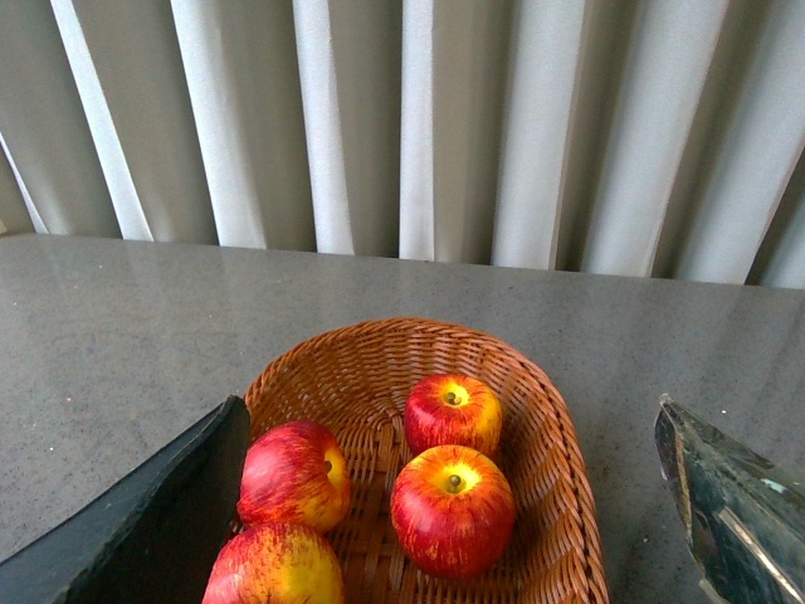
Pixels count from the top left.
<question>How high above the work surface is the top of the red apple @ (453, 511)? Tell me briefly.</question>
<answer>It reaches 88 mm.</answer>
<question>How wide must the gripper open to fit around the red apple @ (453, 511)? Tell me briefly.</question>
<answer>About 68 mm across.</answer>
